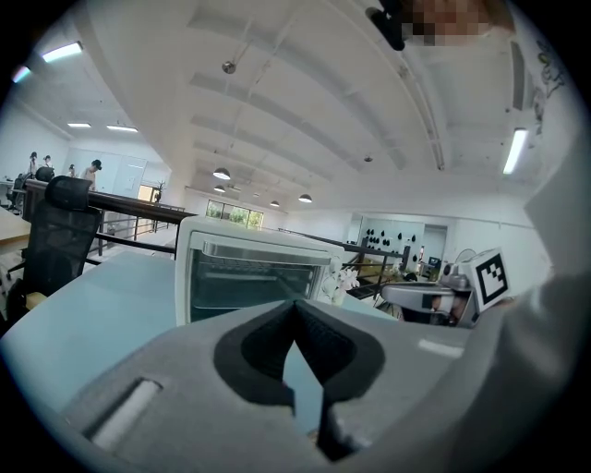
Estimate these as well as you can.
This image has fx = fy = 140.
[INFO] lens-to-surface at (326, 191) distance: 5.7 m
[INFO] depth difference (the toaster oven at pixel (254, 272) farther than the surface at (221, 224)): 0.3 m
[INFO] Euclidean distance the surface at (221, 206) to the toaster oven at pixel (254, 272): 6.0 m
